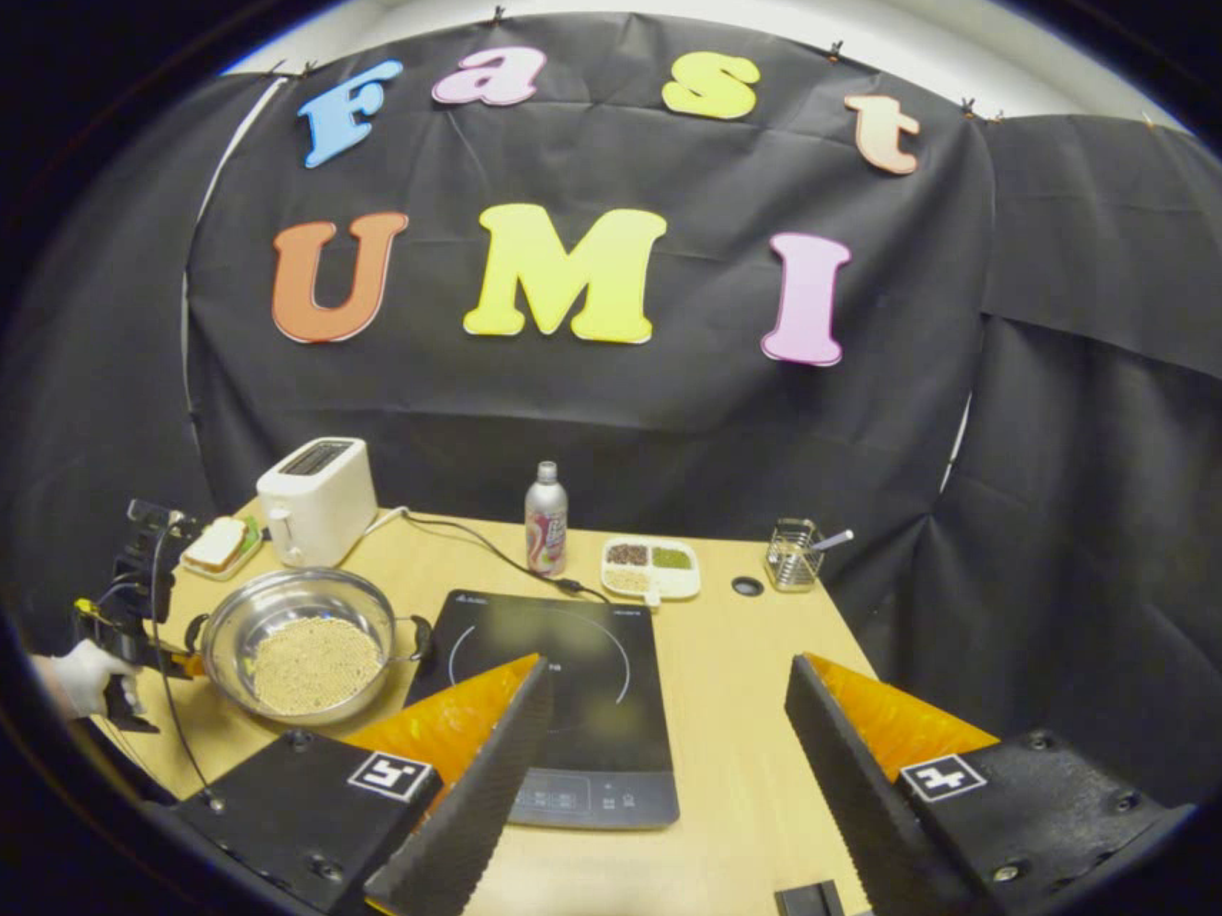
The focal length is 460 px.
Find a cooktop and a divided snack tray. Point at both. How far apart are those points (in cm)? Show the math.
Cooktop: pixel (600, 776), depth ≈ 33.6 cm
Divided snack tray: pixel (645, 566), depth ≈ 75.2 cm
Difference in the image plane ≈ 14.9 cm
Depth difference = 75.2 − 33.6 = 41.6 cm
Straight-line distance = √(difference in the image plane² + depth difference²) = √(14.9² + 41.6²) = 44.2 cm
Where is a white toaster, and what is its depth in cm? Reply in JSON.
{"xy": [315, 490], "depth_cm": 54.2}
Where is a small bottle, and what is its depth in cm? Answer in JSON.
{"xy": [543, 505], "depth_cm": 65.5}
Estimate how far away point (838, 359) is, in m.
0.842
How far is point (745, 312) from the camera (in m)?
0.814
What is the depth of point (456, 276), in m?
0.735
